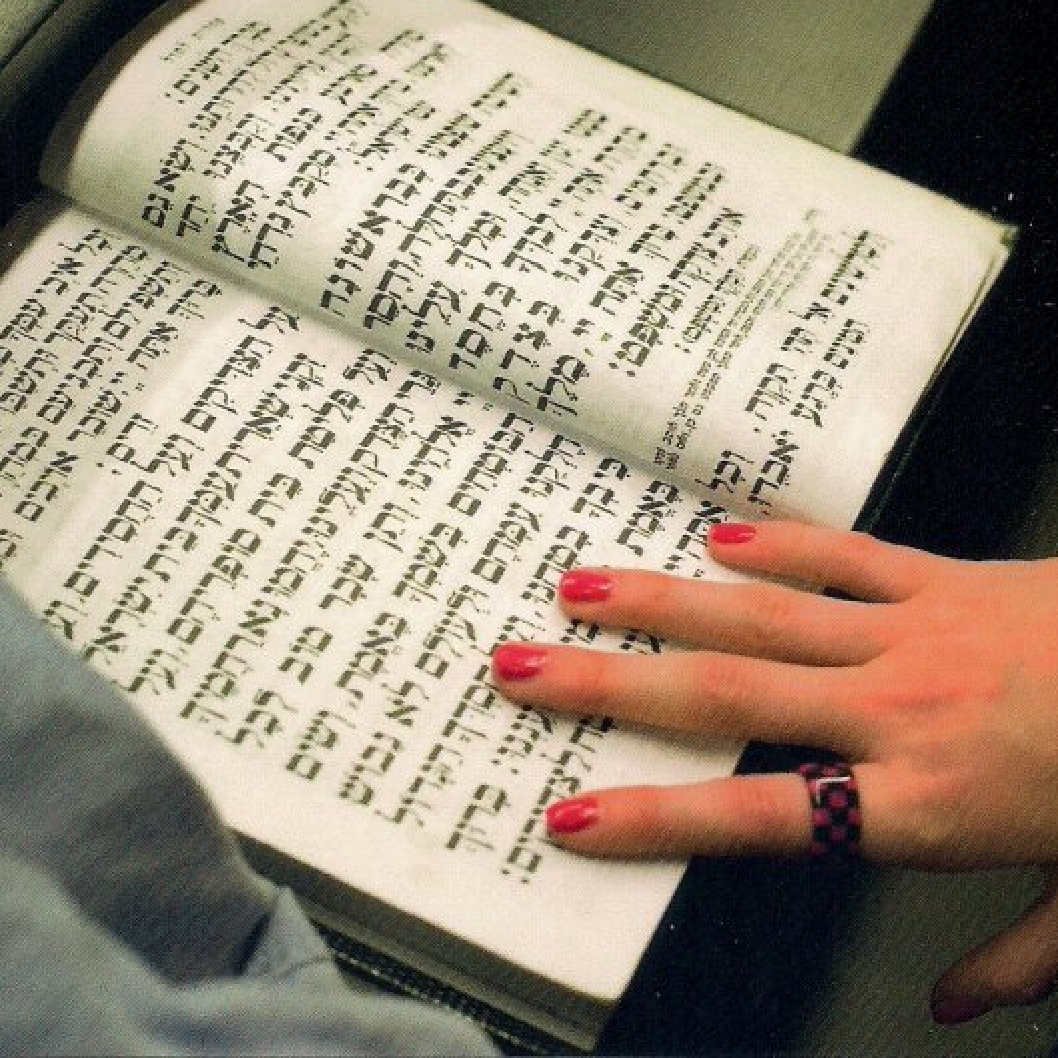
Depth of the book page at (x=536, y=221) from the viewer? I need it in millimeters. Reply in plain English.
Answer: The z-distance from the camera to the book page at (x=536, y=221) is 432mm.
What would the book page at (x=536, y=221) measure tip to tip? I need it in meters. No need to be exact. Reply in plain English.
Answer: Based on the photo, the length of the book page at (x=536, y=221) is estimated at 0.21m.
